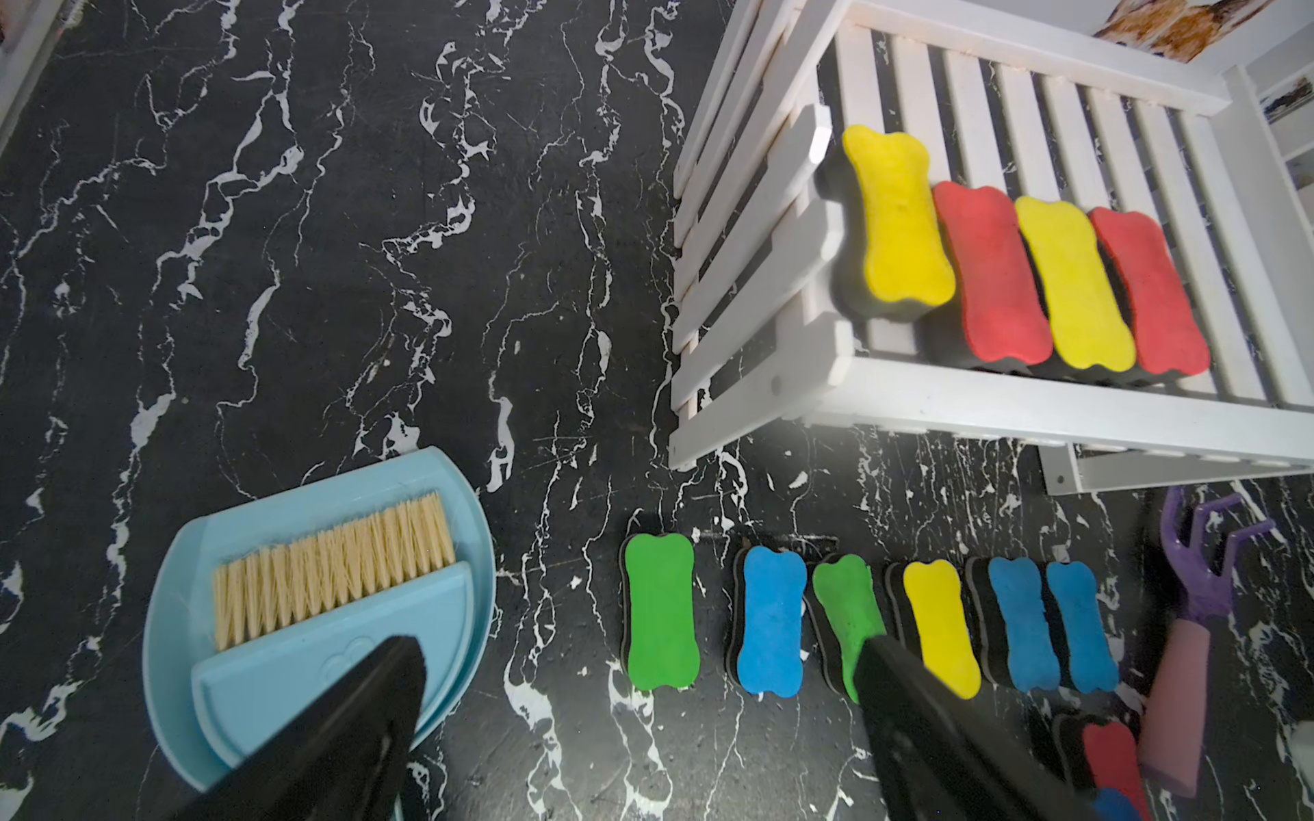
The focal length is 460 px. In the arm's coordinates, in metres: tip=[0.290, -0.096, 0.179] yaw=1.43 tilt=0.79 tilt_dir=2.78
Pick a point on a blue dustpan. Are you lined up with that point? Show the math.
Blue dustpan: pixel (221, 537)
Where the gripper would land if it went straight down: (576, 593)
Gap right in the picture ≈ -0.174 m
Gap up in the picture ≈ 0.028 m
Picture right, in the arm's axes = (cos(yaw), sin(yaw)) = (cos(1.43), sin(1.43)) = (0.140, 0.990)
Picture up, in the arm's axes = (-sin(yaw), cos(yaw)) = (-0.990, 0.140)
Move = gap right × picture right + gap up × picture up = -0.174 × (0.140, 0.990) + 0.028 × (-0.990, 0.140) = (-0.052, -0.168) m
New position = tip + move = (0.290, -0.096) + (-0.052, -0.168) = (0.238, -0.264) m
Length of the move = √((-0.052)² + (-0.168)²) = 0.176 m
Lined up (within 0.02 m)? 0.176 ≥ 0.02, so no
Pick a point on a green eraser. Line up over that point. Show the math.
Green eraser: pixel (659, 651)
Where the gripper would land if it went straight down: (576, 593)
Gap right in the picture ≈ 0.042 m
Gap up in the picture ≈ -0.025 m
Picture right, in the arm's axes = (cos(yaw), sin(yaw)) = (cos(1.43), sin(1.43)) = (0.140, 0.990)
Picture up, in the arm's axes = (-sin(yaw), cos(yaw)) = (-0.990, 0.140)
Move = gap right × picture right + gap up × picture up = 0.042 × (0.140, 0.990) + (-0.025) × (-0.990, 0.140) = (0.031, 0.038) m
New position = tip + move = (0.290, -0.096) + (0.031, 0.038) = (0.321, -0.058) m
Length of the move = √(0.031² + 0.038²) = 0.049 m
Lined up before the move (within 0.02 m)? 0.049 ≥ 0.02, so no
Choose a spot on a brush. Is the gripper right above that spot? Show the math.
Brush: pixel (289, 583)
Where the gripper would land if it went straight down: (576, 593)
Gap right in the picture ≈ -0.138 m
Gap up in the picture ≈ 0.008 m
Picture right, in the arm's axes = (cos(yaw), sin(yaw)) = (cos(1.43), sin(1.43)) = (0.140, 0.990)
Picture up, in the arm's axes = (-sin(yaw), cos(yaw)) = (-0.990, 0.140)
Move = gap right × picture right + gap up × picture up = -0.138 × (0.140, 0.990) + 0.008 × (-0.990, 0.140) = (-0.027, -0.136) m
New position = tip + move = (0.290, -0.096) + (-0.027, -0.136) = (0.263, -0.232) m
Length of the move = √((-0.027)² + (-0.136)²) = 0.139 m
Lined up (within 0.02 m)? 0.139 ≥ 0.02, so no
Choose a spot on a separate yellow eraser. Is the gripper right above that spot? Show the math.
Separate yellow eraser: pixel (1092, 337)
Where the gripper would land if it went straight down: (576, 593)
Gap right in the picture ≈ 0.172 m
Gap up in the picture ≈ 0.091 m
Picture right, in the arm's axes = (cos(yaw), sin(yaw)) = (cos(1.43), sin(1.43)) = (0.140, 0.990)
Picture up, in the arm's axes = (-sin(yaw), cos(yaw)) = (-0.990, 0.140)
Move = gap right × picture right + gap up × picture up = 0.172 × (0.140, 0.990) + 0.091 × (-0.990, 0.140) = (-0.066, 0.183) m
New position = tip + move = (0.290, -0.096) + (-0.066, 0.183) = (0.224, 0.087) m
Length of the move = √((-0.066)² + 0.183²) = 0.195 m
Lined up (within 0.02 m)? 0.195 ≥ 0.02, so no
